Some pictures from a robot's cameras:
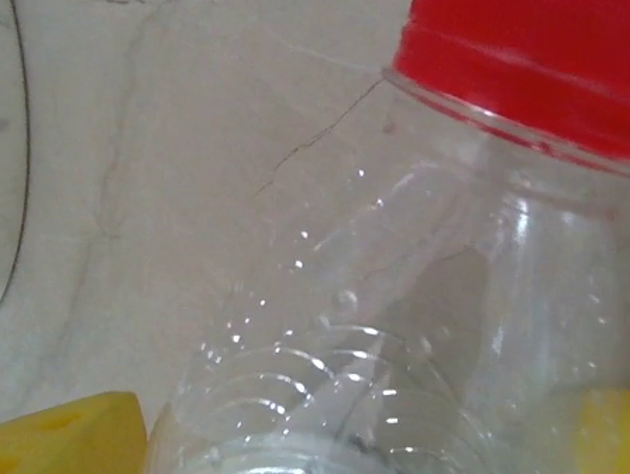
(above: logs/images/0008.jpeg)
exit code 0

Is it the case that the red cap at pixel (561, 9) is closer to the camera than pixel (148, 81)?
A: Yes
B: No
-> A
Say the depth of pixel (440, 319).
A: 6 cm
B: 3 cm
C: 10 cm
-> C
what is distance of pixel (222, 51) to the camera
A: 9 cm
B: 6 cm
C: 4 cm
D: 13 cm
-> D
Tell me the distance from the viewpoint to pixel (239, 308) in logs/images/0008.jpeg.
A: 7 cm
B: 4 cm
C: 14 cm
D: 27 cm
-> C
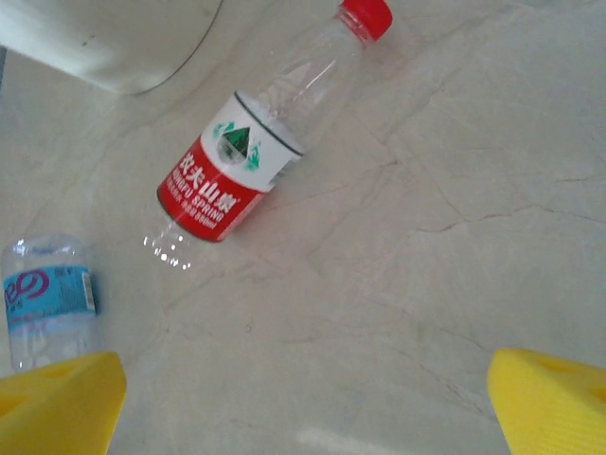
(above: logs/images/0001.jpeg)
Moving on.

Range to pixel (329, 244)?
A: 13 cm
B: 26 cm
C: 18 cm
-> B
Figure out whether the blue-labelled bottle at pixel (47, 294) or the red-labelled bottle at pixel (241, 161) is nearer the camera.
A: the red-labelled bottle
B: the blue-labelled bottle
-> A
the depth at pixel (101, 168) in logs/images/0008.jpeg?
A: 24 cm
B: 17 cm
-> B
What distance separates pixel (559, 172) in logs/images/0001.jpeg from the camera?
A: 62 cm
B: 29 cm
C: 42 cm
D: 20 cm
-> D
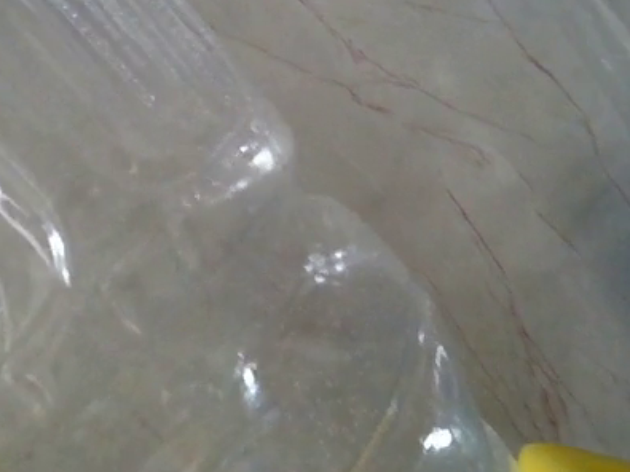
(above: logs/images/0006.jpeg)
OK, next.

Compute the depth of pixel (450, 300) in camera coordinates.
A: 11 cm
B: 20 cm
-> A
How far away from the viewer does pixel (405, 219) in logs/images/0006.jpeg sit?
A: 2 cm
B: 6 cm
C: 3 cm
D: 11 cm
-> D
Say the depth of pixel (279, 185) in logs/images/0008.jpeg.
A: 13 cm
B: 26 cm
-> A
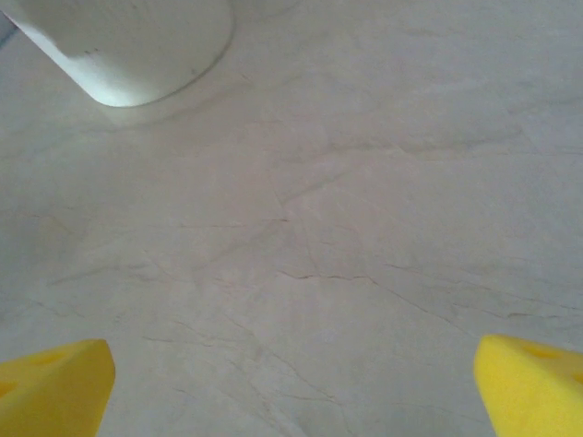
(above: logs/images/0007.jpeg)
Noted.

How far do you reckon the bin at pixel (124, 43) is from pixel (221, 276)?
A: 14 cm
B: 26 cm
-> B
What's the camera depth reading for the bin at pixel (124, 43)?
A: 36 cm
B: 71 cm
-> A
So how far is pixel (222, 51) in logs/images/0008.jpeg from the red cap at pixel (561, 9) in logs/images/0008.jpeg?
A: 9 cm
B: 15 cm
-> A
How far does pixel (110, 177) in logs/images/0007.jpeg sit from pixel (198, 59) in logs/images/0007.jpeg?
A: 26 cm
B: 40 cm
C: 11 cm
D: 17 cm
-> D
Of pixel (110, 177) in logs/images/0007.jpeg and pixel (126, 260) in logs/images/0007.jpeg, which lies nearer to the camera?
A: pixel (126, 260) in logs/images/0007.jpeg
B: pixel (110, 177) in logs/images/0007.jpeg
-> A
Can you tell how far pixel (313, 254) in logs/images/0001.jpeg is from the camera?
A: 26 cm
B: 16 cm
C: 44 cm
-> A
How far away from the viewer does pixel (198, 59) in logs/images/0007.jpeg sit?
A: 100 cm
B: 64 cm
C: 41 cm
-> C
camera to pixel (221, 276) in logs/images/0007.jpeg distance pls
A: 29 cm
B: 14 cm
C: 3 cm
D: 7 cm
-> A
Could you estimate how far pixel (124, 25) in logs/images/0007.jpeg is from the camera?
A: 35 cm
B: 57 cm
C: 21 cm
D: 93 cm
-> A
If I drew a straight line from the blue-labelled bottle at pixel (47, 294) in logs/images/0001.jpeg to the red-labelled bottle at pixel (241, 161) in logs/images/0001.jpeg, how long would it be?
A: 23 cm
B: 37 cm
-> A
